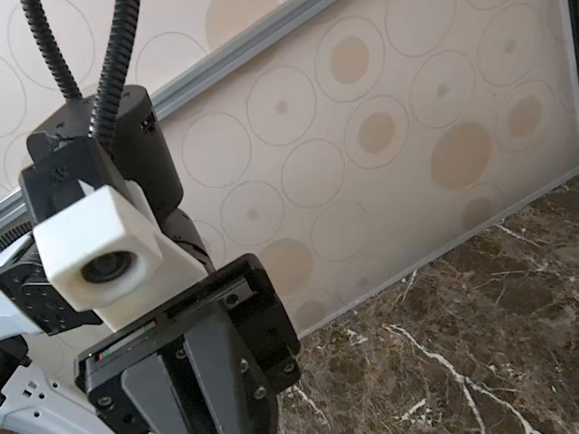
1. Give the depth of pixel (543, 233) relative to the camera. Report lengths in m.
0.739 meters, roughly.
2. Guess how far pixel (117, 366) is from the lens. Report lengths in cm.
Somewhere near 19.4 centimeters.
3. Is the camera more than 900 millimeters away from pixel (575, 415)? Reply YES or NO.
NO
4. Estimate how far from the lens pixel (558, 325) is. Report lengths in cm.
60.2 centimeters from the camera.
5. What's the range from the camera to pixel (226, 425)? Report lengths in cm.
The camera is 16.9 centimeters from pixel (226, 425).
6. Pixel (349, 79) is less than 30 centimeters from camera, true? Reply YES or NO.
NO
